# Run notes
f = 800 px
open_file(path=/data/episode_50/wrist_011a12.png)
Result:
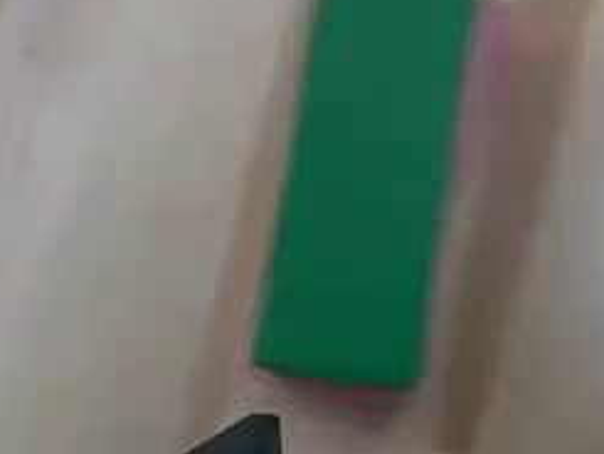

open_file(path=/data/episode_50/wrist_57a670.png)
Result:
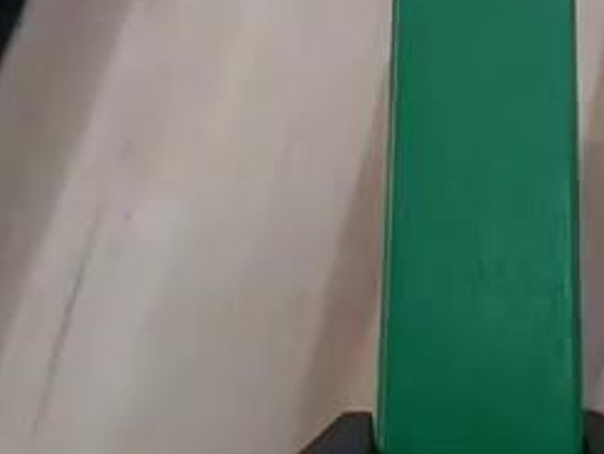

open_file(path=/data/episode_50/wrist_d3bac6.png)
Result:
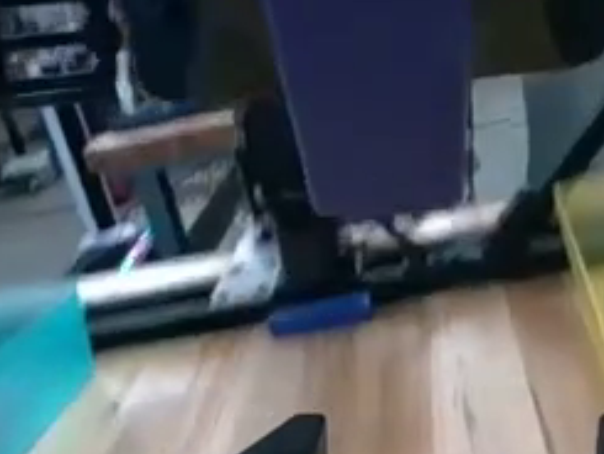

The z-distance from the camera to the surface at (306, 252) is 0.60 m.
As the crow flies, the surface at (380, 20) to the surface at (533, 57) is 0.05 m.
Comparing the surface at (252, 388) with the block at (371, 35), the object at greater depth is the surface at (252, 388).
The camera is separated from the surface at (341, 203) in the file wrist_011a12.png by 0.11 m.
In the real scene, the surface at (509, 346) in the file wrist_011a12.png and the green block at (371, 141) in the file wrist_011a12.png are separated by 0.04 m, point to point.
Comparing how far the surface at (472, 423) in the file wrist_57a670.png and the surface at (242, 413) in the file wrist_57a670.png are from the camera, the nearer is the surface at (472, 423) in the file wrist_57a670.png.
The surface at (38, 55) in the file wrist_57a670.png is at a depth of 0.18 m.
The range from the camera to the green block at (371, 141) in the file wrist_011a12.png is 0.11 m.
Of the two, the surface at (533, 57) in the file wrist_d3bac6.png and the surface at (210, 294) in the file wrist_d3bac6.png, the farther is the surface at (210, 294) in the file wrist_d3bac6.png.
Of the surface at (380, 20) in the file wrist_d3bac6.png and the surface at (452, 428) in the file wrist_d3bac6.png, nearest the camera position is the surface at (380, 20) in the file wrist_d3bac6.png.
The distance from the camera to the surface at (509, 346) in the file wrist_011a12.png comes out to 0.13 m.
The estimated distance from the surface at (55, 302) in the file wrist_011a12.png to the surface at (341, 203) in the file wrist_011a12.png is 0.06 m.
